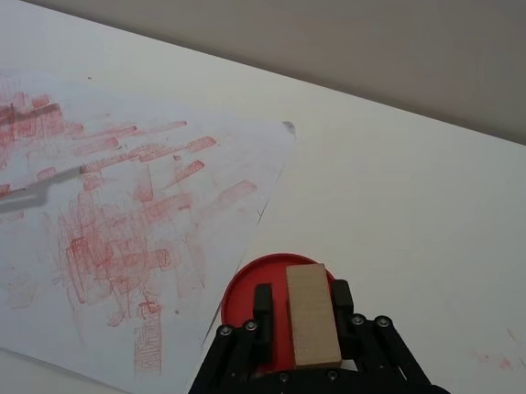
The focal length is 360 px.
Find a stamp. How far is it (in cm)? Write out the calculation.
Location: (311, 320)
Opposite edges: (290, 318), (332, 314)
Span in the image = √((332 − 290)² + (318 − 314)²) = 42 px
True span ≈ 1.8 cm
Distance = focal length × true span / span in the image = 360 × 1.8 / 42 = 15.4 cm
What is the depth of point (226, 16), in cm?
33.2
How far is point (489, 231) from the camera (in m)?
0.239
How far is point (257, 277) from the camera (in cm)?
20.9
